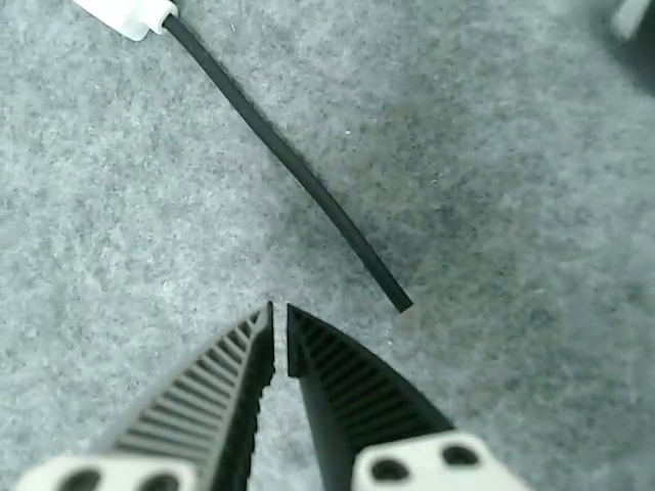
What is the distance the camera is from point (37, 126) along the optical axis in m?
0.150

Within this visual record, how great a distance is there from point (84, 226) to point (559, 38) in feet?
0.489

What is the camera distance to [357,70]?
128 mm

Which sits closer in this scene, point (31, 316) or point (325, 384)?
point (325, 384)

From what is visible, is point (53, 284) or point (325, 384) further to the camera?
point (53, 284)

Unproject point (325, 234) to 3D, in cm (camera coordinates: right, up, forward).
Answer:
(0.2, 0.2, 13.6)

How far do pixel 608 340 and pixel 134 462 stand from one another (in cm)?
12.3

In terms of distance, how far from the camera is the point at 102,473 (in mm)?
67

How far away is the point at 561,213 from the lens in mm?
127

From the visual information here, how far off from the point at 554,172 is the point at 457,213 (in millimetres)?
27

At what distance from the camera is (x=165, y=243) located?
0.479 ft

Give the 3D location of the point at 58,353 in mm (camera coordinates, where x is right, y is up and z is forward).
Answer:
(-88, -38, 158)

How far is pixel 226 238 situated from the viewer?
14.2 centimetres

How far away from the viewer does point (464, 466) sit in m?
0.073

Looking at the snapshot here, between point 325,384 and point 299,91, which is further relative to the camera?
point 299,91

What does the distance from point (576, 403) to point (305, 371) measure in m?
0.083

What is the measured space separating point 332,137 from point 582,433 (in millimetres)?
111

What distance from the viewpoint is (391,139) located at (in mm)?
130

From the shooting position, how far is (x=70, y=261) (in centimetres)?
15.3

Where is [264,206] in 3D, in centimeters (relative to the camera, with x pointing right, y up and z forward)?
(-1.6, 1.1, 13.8)

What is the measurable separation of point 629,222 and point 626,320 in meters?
0.027
